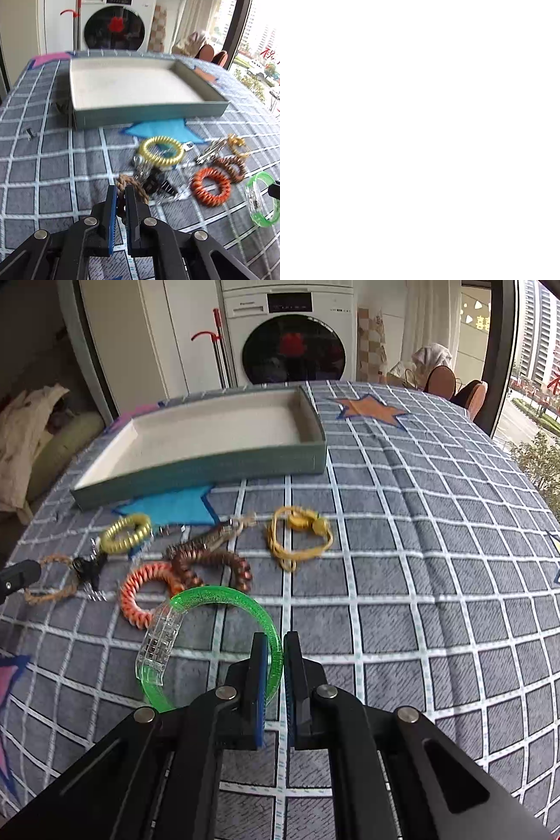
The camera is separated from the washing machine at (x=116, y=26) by 1029 mm.
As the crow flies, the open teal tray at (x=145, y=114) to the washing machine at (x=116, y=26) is 1177 mm.
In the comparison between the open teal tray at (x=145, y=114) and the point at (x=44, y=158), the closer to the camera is the point at (x=44, y=158).
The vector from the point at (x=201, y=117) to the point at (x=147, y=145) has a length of 142 mm.
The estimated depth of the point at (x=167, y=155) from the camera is 206 mm.
